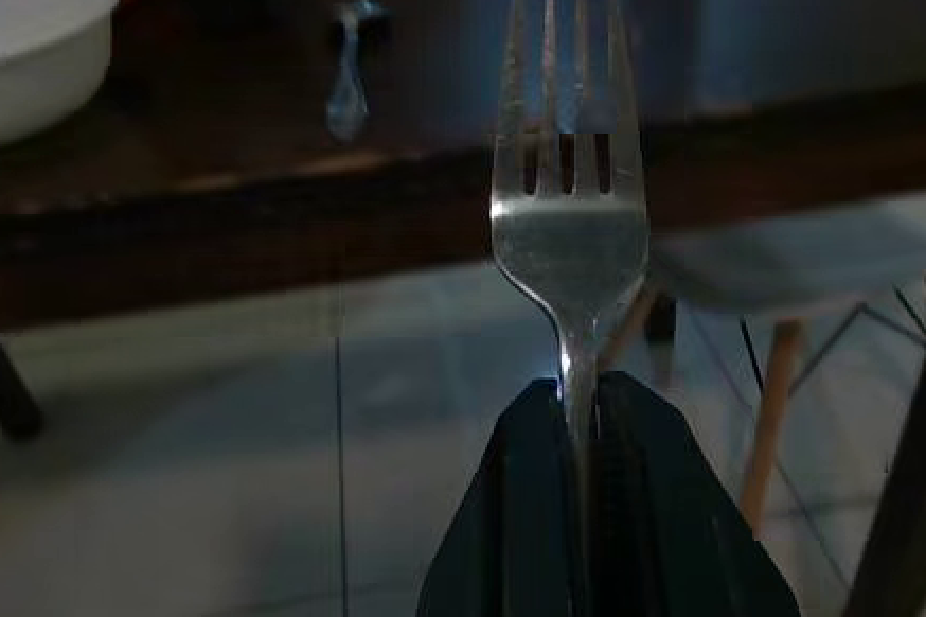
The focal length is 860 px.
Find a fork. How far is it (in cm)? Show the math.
Pixel: (573, 249)
Endpoints: (511, 280), (644, 273)
Size in pixels = √((644 - 511)² + (280 - 273)²) = 133 px
Real size ≈ 1.8 cm
Depth = focal length · real size / size in pixels = 860 · 1.8 / 133 = 11.6 cm
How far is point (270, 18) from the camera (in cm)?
50.5
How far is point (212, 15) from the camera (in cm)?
49.8
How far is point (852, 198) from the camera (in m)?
0.415
